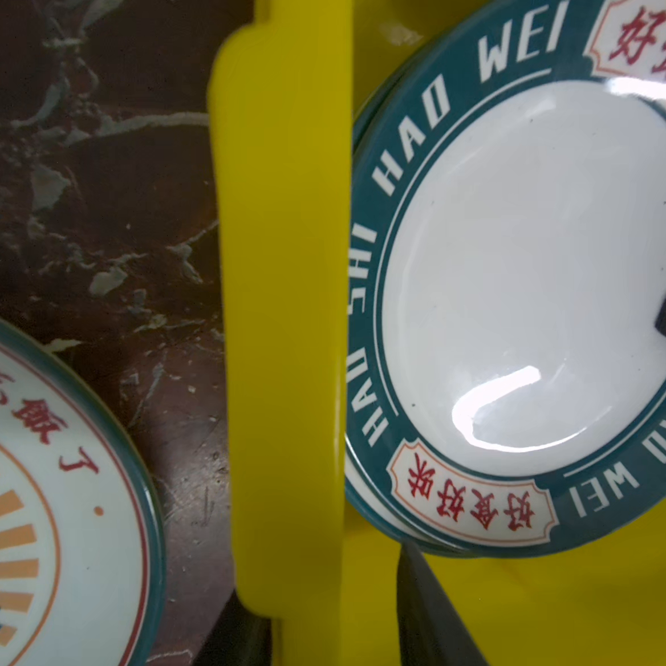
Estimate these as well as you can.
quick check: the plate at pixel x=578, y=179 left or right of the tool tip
right
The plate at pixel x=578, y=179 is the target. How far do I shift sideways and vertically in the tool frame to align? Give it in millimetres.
right: 91 millimetres and up: 74 millimetres
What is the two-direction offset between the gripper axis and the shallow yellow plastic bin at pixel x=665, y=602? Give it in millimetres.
right: 132 millimetres and down: 68 millimetres
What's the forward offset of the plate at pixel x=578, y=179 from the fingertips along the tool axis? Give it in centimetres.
about 9.0 centimetres
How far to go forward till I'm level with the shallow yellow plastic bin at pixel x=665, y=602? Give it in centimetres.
about 3.0 centimetres
